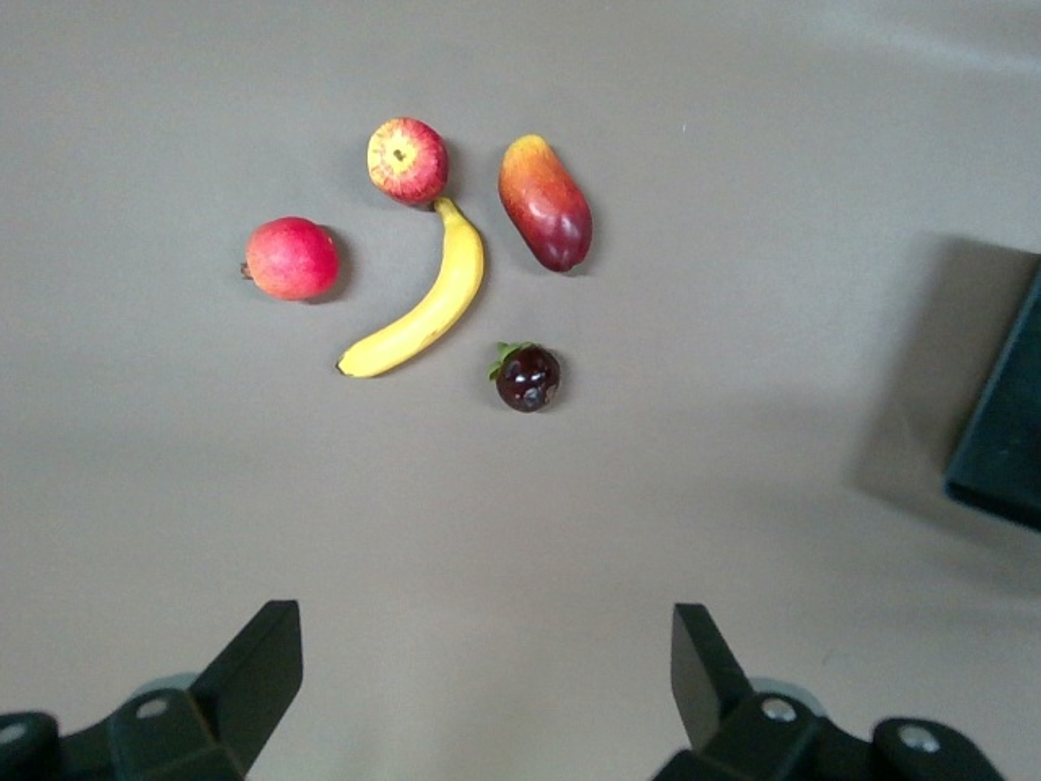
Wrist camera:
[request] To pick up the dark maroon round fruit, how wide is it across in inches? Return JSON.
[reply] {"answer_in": 2.6}
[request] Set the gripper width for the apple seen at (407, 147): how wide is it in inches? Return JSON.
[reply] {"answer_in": 2.7}
